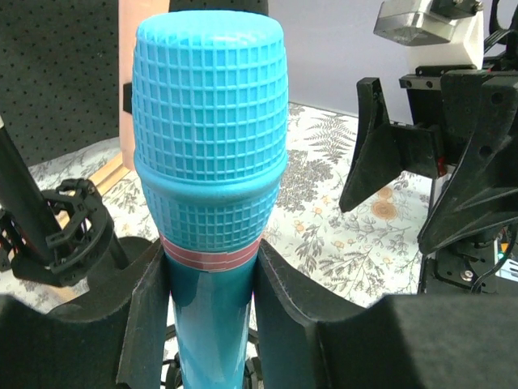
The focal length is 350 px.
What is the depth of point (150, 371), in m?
0.085
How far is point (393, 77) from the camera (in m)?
0.703
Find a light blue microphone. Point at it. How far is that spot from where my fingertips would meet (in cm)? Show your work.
Where the fingertips would meet: at (214, 242), depth ≈ 14.9 cm
Light blue microphone: at (209, 79), depth ≈ 7.4 cm
Forward = object depth − fingertip depth = 7.4 − 14.9 = -7.5 cm
Right of the fingertips ≈ 0.0 cm
Down from the fingertips ≈ -4.4 cm
Straight-line distance = √(forward² + right² + down²) = √((-7.5)² + 0.0² + (-4.4)²) = 8.7 cm
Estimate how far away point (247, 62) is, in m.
0.074
